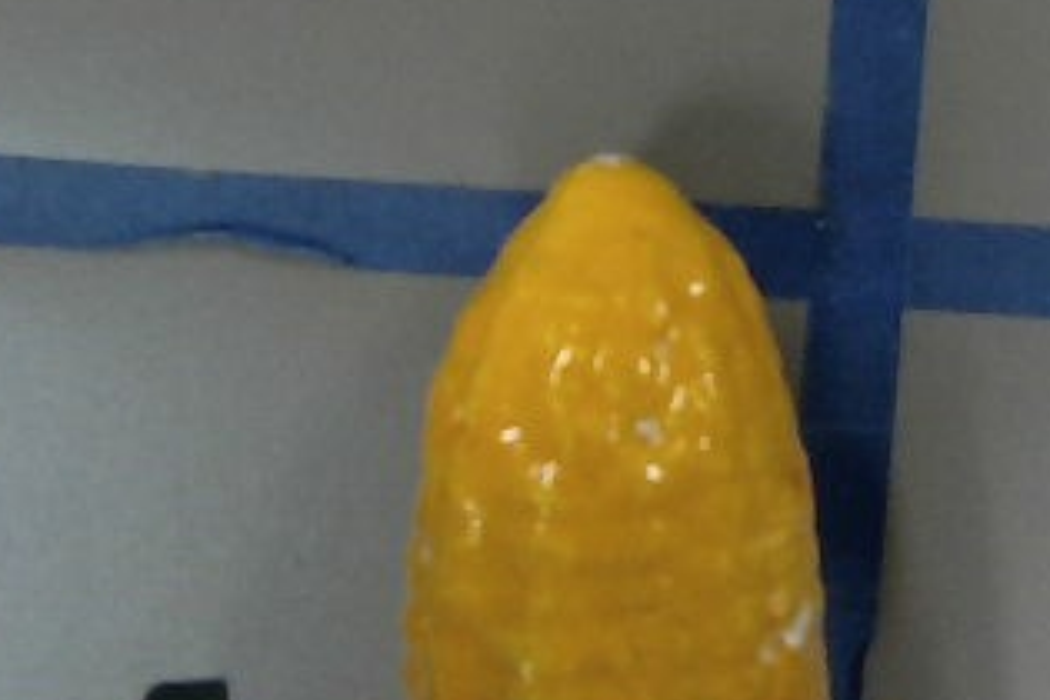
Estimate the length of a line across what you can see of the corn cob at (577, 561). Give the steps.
Actual size ≈ 3.4 cm
Edges: (411, 561), (814, 561)
Size in pixels = 814 - 411 = 403 px
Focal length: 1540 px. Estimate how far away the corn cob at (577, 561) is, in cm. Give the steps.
Depth = focal length × actual size / size in pixels = 1540 × 3.4 / 403 = 13.0 cm
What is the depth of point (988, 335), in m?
0.153
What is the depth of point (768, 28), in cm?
15.1
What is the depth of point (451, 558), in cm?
12.7
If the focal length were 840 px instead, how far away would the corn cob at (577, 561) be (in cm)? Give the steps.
Depth = focal length × actual size / size in pixels = 840 × 3.4 / 403 = 7.1 cm
